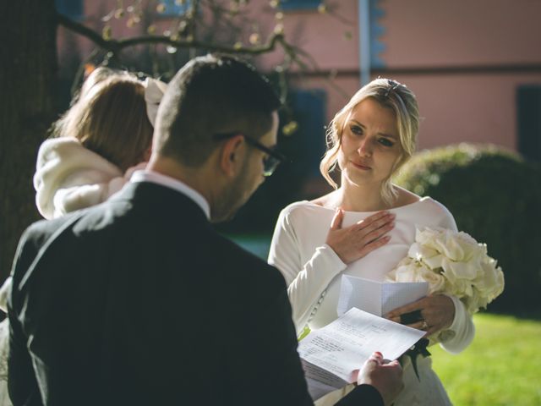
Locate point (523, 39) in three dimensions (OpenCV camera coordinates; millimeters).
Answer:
(5490, -3547, 15820)

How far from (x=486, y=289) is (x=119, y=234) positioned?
1679mm

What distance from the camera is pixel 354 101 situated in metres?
3.15

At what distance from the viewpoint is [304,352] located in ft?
8.18

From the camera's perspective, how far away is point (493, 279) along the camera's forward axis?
2.85 m

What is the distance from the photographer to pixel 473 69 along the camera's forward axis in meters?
15.9

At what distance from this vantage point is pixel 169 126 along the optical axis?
70.9 inches

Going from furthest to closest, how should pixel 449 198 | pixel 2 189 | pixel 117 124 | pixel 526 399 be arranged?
pixel 449 198 > pixel 526 399 > pixel 2 189 > pixel 117 124

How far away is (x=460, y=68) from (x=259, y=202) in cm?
562

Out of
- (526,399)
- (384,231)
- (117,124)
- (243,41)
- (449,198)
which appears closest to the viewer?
(117,124)

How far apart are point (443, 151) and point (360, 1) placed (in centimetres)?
744

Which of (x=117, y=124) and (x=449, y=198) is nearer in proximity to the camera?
(x=117, y=124)

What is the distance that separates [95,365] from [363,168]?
1669 mm

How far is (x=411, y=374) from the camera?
2.86 m

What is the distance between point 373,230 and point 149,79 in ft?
3.73

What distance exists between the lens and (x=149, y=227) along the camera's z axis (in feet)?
5.70

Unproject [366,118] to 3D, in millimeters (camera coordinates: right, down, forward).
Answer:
(410, -360, 3119)

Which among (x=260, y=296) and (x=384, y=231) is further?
(x=384, y=231)

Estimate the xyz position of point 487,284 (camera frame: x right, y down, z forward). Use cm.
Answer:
(85, 32, 286)

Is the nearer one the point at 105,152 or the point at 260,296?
the point at 260,296

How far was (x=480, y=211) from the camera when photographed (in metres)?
8.47

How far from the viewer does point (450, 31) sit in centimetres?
1589

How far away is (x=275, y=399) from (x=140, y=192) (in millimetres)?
594
